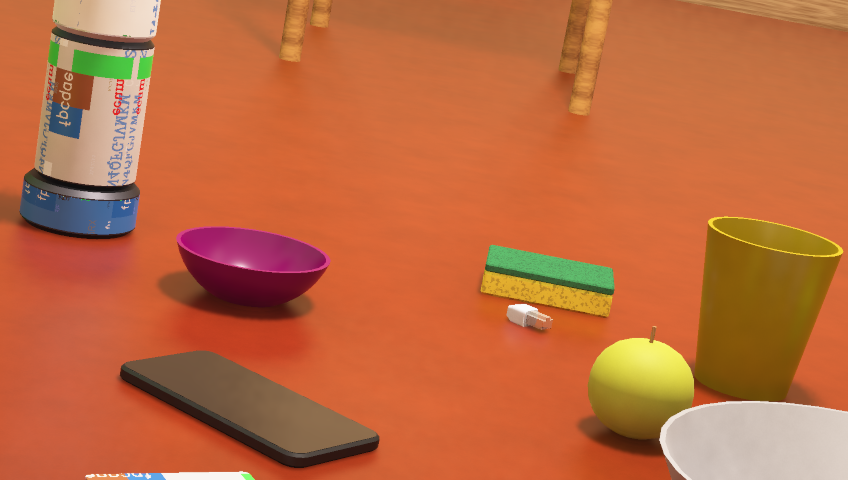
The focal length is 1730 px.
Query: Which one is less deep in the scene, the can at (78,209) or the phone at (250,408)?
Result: The phone
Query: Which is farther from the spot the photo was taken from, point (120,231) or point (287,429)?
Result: Point (120,231)
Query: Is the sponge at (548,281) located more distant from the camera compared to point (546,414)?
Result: Yes
